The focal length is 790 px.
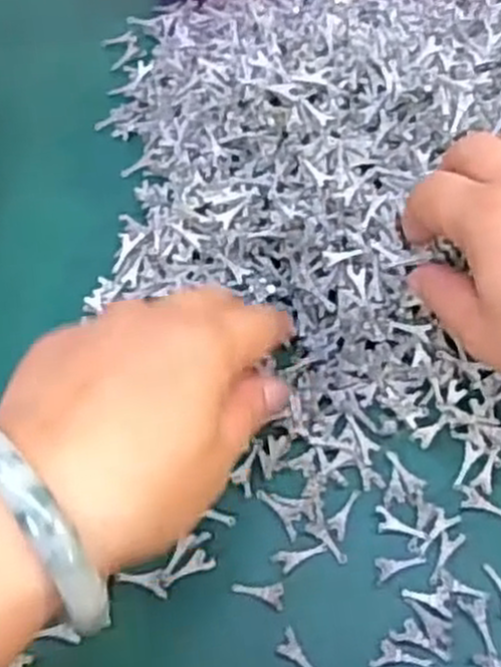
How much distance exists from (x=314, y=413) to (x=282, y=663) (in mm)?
95

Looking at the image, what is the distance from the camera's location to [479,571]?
327mm

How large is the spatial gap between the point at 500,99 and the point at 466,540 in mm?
191

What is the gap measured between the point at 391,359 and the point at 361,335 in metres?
0.02

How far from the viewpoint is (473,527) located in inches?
13.12

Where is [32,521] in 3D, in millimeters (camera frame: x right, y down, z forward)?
(-56, 48, 216)

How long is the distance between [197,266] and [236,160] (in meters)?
0.06

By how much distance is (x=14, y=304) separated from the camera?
40.2cm

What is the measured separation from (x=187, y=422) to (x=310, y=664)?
128 mm

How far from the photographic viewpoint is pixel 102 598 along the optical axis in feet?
0.75

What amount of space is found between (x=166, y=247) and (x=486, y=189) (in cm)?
16.5

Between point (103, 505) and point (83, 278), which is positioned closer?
point (103, 505)

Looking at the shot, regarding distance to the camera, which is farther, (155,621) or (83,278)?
(83,278)

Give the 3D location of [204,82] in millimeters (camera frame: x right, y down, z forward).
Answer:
(-24, -129, 393)

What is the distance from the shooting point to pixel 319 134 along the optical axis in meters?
0.36

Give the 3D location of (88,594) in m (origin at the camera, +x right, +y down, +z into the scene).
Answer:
(-0.043, 0.069, 0.226)

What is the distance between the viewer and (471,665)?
0.32m

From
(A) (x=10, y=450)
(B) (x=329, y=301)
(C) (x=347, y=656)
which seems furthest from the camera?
(B) (x=329, y=301)

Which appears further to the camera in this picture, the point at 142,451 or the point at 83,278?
the point at 83,278

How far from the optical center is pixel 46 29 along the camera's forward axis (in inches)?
18.21

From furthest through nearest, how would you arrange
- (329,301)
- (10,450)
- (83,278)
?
(83,278), (329,301), (10,450)

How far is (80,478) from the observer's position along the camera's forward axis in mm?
228

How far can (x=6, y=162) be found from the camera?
430 millimetres
